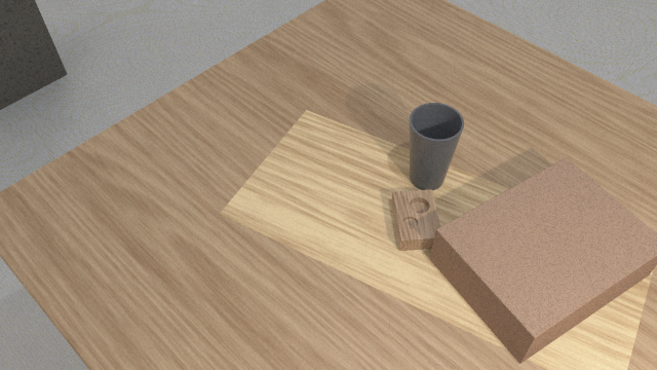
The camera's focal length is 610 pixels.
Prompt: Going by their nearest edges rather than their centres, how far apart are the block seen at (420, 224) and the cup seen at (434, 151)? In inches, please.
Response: 0.6

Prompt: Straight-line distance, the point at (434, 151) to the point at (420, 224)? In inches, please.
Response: 3.8

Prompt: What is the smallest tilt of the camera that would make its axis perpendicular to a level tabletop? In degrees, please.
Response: 40

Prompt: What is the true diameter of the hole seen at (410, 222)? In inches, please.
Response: 0.8

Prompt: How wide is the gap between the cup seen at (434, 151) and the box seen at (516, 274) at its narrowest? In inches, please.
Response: 3.2

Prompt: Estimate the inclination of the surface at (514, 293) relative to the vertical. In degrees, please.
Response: 90

